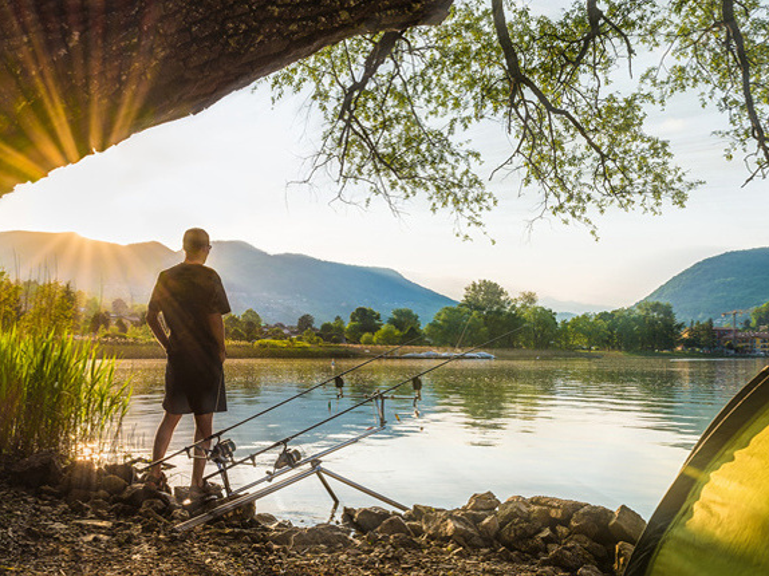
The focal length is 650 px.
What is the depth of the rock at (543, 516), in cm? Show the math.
Opposite edges: (529, 517), (561, 522)
Physical size ≈ 22.6 cm
Size in pixels = √((561 − 529)² + (522 − 517)²) = 32 px
Distance = focal length × physical size ÷ size in pixels = 650 × 22.6 ÷ 32 = 459.1 cm
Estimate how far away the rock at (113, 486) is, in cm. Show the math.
Opposite edges: (98, 484), (128, 484)
Physical size ≈ 22.8 cm
Size in pixels = 128 − 98 = 30 px
Distance = focal length × physical size ÷ size in pixels = 650 × 22.8 ÷ 30 = 494.0 cm
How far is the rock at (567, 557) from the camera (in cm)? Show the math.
Opposite edges: (554, 549), (594, 563)
Physical size ≈ 26.0 cm
Size in pixels = √((594 − 554)² + (563 − 549)²) = 42 px
Distance = focal length × physical size ÷ size in pixels = 650 × 26.0 ÷ 42 = 402.4 cm
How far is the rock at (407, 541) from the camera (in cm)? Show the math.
Opposite edges: (389, 540), (420, 544)
Physical size ≈ 21.0 cm
Size in pixels = √((420 − 389)² + (544 − 540)²) = 31 px
Distance = focal length × physical size ÷ size in pixels = 650 × 21.0 ÷ 31 = 440.3 cm
